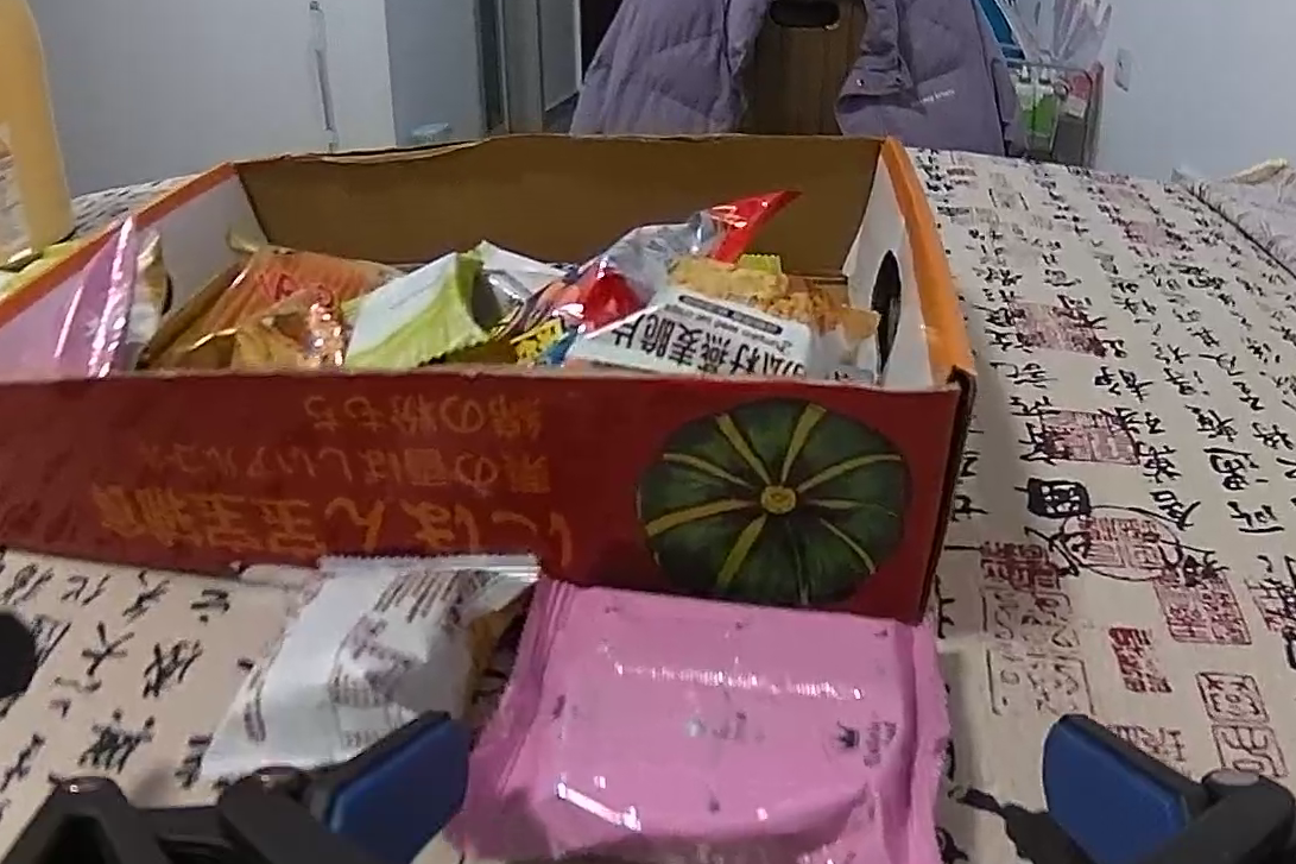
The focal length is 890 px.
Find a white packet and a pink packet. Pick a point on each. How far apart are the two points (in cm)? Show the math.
White packet: at (389, 643), depth ≈ 16.6 cm
Pink packet: at (686, 735), depth ≈ 16.0 cm
Offset in the image plane ≈ 6.3 cm
Depth offset = 16.6 - 16.0 = 0.6 cm
Straight-line distance = √(offset in the image plane² + depth offset²) = √(6.3² + 0.6²) = 6.3 cm
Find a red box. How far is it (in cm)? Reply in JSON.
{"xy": [732, 487], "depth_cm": 18.7}
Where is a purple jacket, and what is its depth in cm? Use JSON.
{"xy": [930, 80], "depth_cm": 105.0}
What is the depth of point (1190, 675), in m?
0.202
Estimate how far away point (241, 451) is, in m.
0.189
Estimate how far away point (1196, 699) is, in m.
0.195
